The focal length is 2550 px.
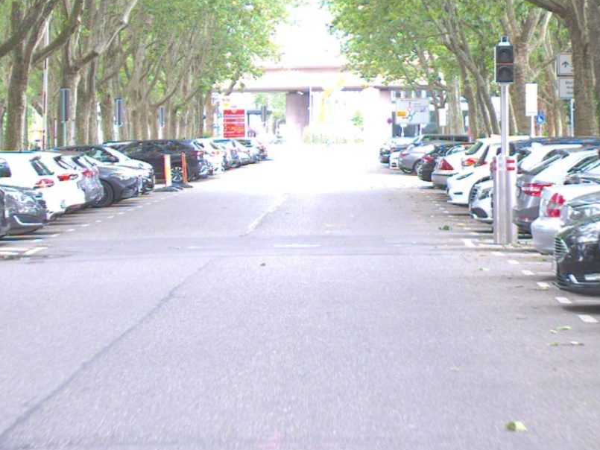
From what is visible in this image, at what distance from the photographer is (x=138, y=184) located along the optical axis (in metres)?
61.7

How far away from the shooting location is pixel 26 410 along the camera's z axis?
14.6m

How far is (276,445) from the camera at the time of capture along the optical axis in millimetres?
12857

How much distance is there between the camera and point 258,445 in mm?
12874
